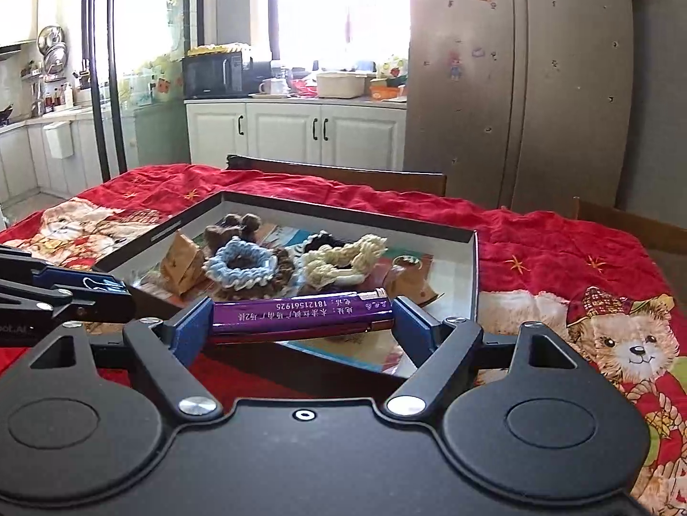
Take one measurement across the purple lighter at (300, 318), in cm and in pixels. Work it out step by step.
Actual size ≈ 1.7 cm
Opposite edges: (298, 297), (302, 339)
Size in pixels = √((302 − 298)² + (339 − 297)²) = 42 px
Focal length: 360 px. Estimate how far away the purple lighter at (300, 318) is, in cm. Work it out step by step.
Depth = focal length × actual size ÷ size in pixels = 360 × 1.7 ÷ 42 = 14.6 cm
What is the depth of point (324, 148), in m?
1.806
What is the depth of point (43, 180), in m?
2.861
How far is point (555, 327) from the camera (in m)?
0.242
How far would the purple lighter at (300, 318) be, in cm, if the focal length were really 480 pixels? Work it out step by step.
Depth = focal length × actual size ÷ size in pixels = 480 × 1.7 ÷ 42 = 19.4 cm
